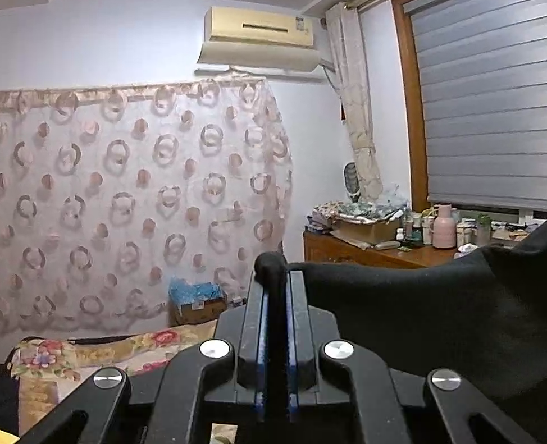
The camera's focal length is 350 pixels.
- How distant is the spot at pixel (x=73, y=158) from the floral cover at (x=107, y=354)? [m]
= 1.14
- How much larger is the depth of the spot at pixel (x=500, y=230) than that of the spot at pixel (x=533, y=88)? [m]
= 0.29
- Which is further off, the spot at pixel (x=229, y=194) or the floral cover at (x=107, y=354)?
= spot at pixel (x=229, y=194)
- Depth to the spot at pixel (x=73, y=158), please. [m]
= 1.74
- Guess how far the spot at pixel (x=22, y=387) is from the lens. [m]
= 0.87
